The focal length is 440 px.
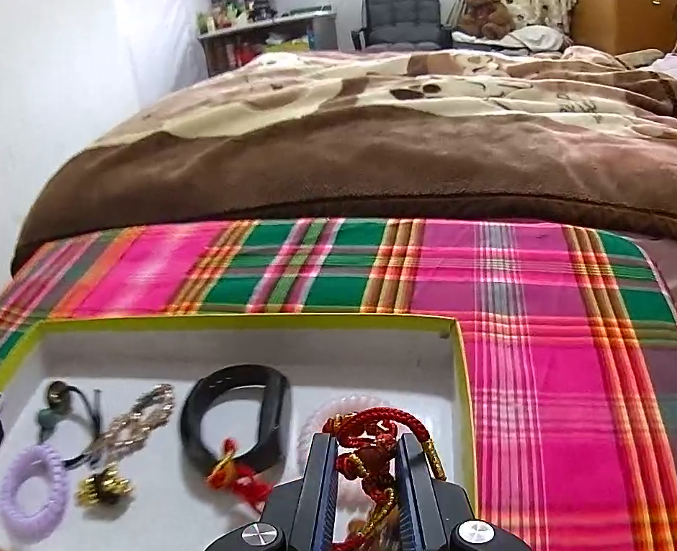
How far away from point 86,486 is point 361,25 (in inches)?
114.12

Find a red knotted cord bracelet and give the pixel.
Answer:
(373,452)

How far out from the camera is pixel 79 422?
21.9cm

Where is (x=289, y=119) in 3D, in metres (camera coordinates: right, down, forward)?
(-0.092, -0.293, 0.791)

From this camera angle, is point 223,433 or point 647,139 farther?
point 647,139

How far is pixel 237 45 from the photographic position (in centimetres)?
245.5

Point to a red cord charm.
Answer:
[240,477]

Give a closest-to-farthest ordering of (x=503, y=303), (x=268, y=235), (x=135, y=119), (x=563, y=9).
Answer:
1. (x=503, y=303)
2. (x=268, y=235)
3. (x=135, y=119)
4. (x=563, y=9)

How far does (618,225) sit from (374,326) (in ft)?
1.725

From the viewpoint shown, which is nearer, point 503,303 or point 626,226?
point 503,303

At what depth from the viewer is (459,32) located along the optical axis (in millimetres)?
2221

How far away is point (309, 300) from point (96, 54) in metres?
1.969

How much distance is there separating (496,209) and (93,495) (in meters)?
0.577

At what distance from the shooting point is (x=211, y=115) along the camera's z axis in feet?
2.847

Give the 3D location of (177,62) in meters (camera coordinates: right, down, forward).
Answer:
(-0.902, -1.220, 2.180)

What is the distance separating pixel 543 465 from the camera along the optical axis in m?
0.167

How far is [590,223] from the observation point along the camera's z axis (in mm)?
563

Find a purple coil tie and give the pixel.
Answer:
(34,488)

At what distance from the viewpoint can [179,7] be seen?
2.100 meters

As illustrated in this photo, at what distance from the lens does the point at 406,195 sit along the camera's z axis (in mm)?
624
